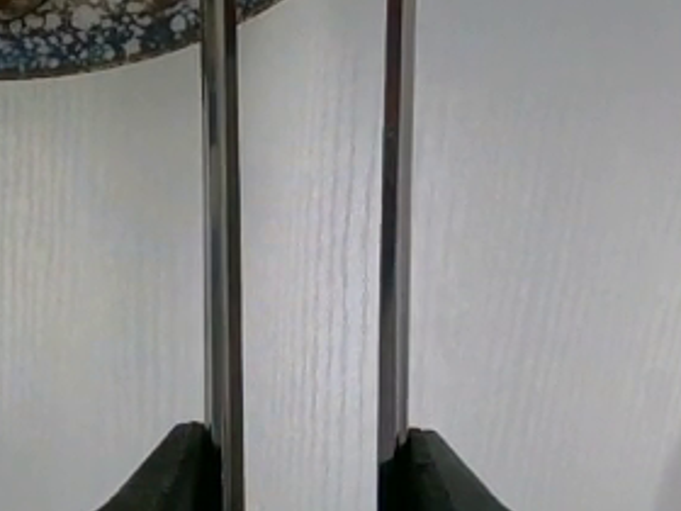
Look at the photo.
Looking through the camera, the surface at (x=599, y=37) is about 287 mm away.
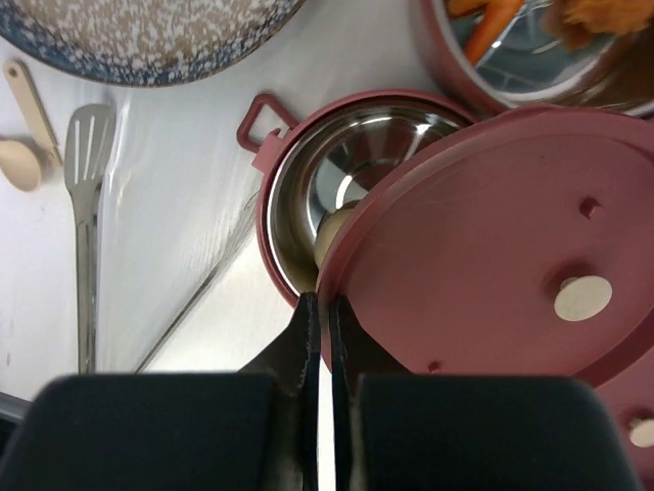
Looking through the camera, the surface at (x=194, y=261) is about 306 mm away.
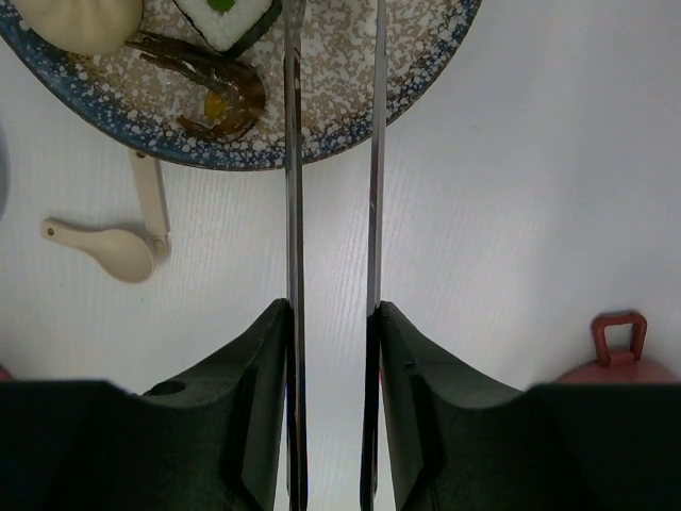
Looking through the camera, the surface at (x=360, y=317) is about 294 mm away.
